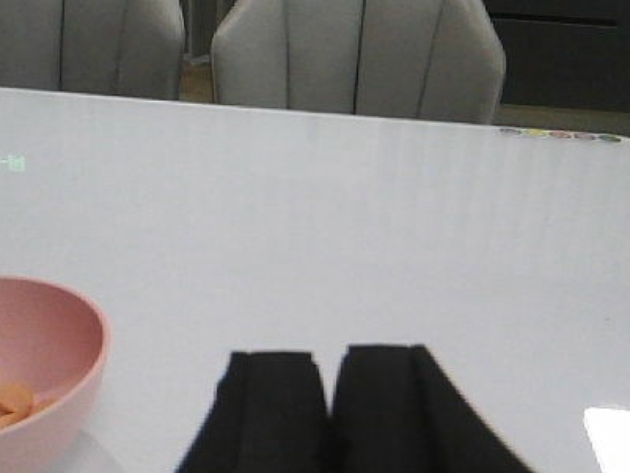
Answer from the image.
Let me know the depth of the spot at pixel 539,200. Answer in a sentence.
In this image, the depth of the spot at pixel 539,200 is roughly 0.704 m.

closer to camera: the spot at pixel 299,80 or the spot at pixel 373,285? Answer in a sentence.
Comparing the spot at pixel 299,80 and the spot at pixel 373,285, the smaller distance from the camera belongs to the spot at pixel 373,285.

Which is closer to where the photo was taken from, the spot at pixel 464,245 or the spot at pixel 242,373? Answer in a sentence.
In the comparison between the spot at pixel 464,245 and the spot at pixel 242,373, the closer to the camera is the spot at pixel 242,373.

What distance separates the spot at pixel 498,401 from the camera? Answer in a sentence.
In this image, the depth of the spot at pixel 498,401 is roughly 0.433 m.

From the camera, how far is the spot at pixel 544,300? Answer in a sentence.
Along the camera's viewing axis, the spot at pixel 544,300 is 0.539 m out.

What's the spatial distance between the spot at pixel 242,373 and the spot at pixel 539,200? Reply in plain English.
Straight-line distance, the spot at pixel 242,373 to the spot at pixel 539,200: 0.638 m.

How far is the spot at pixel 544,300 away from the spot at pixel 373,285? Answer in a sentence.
Taking depth into account, the spot at pixel 544,300 and the spot at pixel 373,285 are 0.118 m apart.

